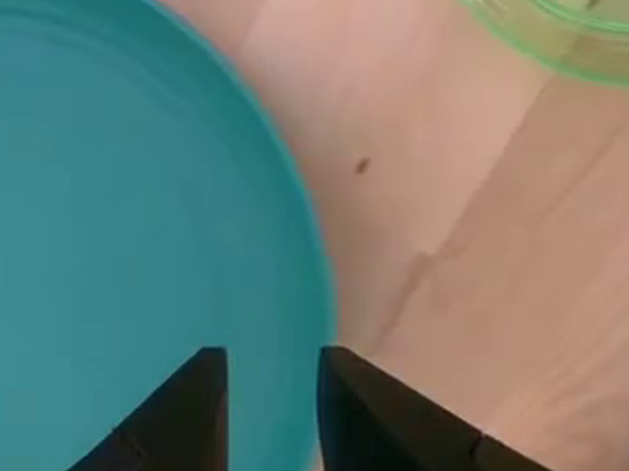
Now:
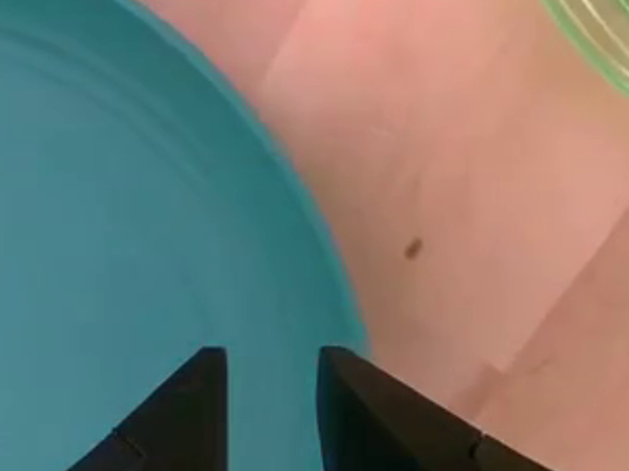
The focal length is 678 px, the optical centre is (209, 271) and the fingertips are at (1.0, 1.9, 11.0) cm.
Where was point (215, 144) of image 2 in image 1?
[211, 96]
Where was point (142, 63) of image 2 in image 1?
[152, 36]
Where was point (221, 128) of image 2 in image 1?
[215, 83]
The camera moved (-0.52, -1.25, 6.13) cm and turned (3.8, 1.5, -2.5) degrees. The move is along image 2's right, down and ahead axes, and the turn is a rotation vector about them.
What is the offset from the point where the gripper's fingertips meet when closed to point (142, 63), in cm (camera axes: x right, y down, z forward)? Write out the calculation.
In image 1: (152, 36)
Lens distortion: small
Without the rotation = (152, 36) rotated by (-3.8, -1.5, 2.5) degrees = (145, 82)
Shift in y = 82 - 63 = 19 px
Pixels from centre = 82 - 271 = -189 px
Depth = (focal length * move down - pixels from centre * move ahead) / shift = (678 * (-1.25) - (-189) * 6.13) / 19 = (-847.5 - (-1158.57)) / 19 = 311.07 / 19 = 16.4 cm
Right of the camera = (x - centre x) * depth / focal length = (142 - 209) * 16.4 / 678 = -1.6 cm
Down from the camera = (y - centre y) * depth / focal length = (63 - 271) * 16.4 / 678 = -5.0 cm
Offset = (right, down, depth) - fingertips = (-1.6, -5.0, 16.4) - (1.0, 1.9, 11.0) = (-2.6, -6.9, 5.4) cm
Would closing now pinch that exact spot? no
